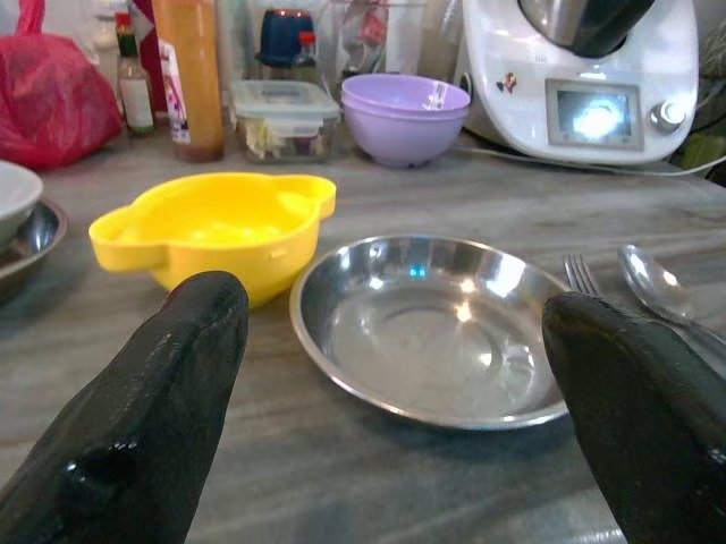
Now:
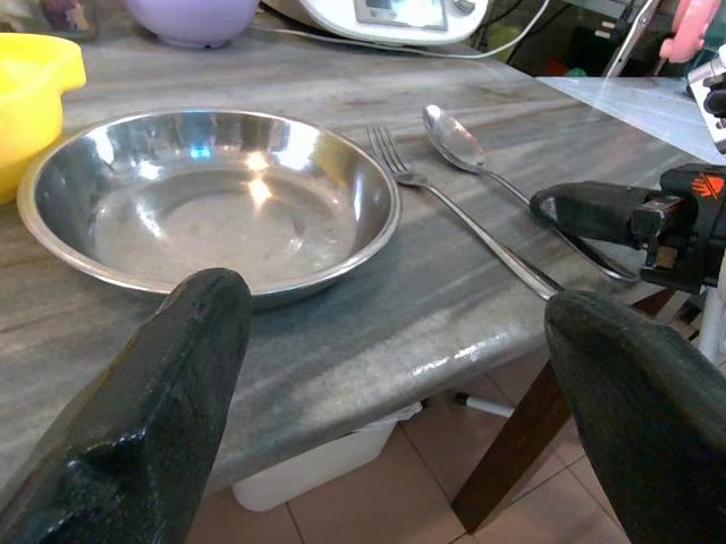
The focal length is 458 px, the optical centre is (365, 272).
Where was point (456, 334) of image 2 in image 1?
hidden
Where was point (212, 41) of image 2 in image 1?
[416, 161]
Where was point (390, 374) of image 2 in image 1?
[593, 529]
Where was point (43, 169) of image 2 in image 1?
[304, 283]
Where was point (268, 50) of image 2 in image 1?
[463, 168]
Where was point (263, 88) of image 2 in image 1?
[460, 207]
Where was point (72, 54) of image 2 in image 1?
[330, 192]
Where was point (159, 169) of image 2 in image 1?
[381, 283]
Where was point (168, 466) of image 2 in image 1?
on the gripper
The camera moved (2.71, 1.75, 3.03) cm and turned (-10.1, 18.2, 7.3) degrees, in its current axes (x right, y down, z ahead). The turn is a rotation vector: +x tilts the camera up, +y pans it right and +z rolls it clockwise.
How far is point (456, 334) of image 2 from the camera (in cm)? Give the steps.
Same point in image 1: hidden, so can't triangulate
Estimated depth ~ 20.7 cm
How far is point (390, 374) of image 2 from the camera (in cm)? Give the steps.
Same point in image 1: (593, 529)
Lens distortion: small
Corrected for the turn = (593, 529) rotated by (10.1, -18.2, -7.3) degrees = (443, 395)
Shift in x = 443 - 390 = 53 px
Pixels from centre = 443 - 365 = 78 px
Depth = (focal length * move right - pixels from centre * move ahead) / shift = (458 * 2.71 - 78 * 3.03) / 53 = (1241.18 - 236.34) / 53 = 1004.84 / 53 = 19.0 cm
